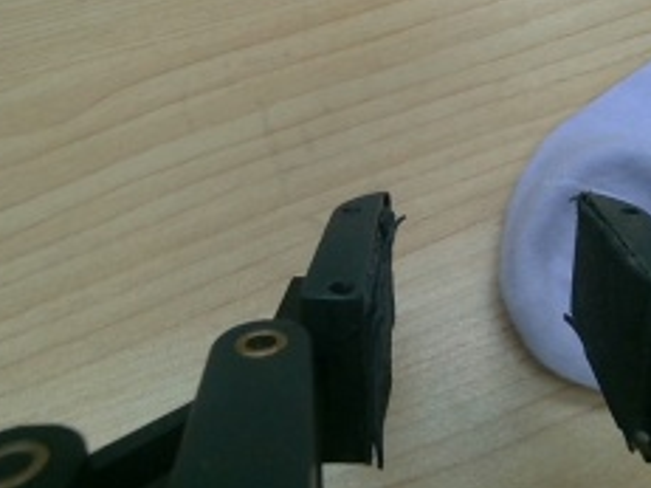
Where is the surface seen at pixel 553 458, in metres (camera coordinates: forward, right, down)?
(0.121, 0.046, 0.044)

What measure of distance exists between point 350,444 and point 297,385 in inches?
0.74

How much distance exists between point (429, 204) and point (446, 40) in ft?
0.17

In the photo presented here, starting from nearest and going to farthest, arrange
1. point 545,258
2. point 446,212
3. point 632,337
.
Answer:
point 632,337 < point 545,258 < point 446,212

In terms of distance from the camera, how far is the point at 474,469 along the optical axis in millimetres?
122

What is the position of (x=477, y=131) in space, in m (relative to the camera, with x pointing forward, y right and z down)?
(0.154, 0.040, -0.029)

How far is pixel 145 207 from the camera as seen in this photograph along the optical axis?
15.8cm

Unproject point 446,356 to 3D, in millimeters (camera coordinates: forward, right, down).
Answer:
(132, 27, 24)

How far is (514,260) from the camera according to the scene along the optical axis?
12.2cm

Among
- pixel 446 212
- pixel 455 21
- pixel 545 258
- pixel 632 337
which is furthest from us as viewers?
pixel 455 21

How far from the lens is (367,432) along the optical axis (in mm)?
80

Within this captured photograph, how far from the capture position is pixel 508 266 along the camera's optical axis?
0.12 m

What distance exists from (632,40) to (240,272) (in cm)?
12.4

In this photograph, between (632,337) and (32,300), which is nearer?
(632,337)

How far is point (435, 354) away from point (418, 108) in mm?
65

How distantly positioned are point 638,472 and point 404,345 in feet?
0.18

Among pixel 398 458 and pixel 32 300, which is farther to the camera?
pixel 32 300

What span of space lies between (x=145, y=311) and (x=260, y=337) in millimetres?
78

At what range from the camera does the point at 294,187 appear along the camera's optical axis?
15.5cm

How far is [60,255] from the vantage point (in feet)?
0.51

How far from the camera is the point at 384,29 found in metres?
0.17

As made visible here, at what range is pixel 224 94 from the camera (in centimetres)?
16.9
